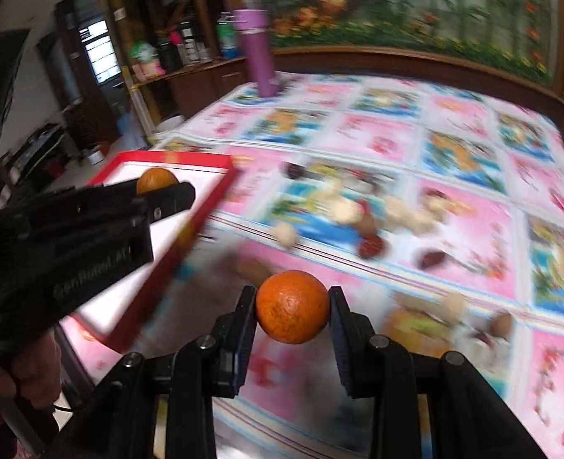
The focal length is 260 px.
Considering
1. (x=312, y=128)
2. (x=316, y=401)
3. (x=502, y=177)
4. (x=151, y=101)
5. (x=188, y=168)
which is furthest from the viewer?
(x=151, y=101)

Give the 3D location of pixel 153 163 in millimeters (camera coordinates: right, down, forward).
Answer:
(-213, -108, 376)

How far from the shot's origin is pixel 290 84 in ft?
1.883

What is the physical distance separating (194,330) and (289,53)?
1.397 meters

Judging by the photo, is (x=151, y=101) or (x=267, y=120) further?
(x=151, y=101)

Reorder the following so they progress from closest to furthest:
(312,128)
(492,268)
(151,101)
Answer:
(492,268), (312,128), (151,101)

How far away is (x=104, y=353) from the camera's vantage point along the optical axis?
0.593ft

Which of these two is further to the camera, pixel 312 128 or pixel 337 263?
pixel 312 128

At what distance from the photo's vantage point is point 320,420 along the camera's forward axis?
132mm

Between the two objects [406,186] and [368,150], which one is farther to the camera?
[368,150]

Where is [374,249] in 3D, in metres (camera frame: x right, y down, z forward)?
(0.077, 0.017, 0.204)

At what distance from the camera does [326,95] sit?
485 mm

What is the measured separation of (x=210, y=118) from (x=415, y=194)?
1.400 feet

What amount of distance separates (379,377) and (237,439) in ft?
0.422

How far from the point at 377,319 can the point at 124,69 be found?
7.768 ft

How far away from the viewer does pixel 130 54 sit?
55.09 inches

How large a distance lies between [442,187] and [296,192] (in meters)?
0.171

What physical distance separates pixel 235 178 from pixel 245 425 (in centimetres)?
27.3

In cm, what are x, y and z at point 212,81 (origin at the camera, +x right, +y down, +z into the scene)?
(-42.7, -89.2, 132.3)

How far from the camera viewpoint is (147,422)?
0.049 m

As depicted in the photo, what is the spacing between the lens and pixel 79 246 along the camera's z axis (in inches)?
2.57

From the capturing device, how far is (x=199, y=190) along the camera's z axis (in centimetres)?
31.7

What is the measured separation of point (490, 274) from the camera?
0.558 ft
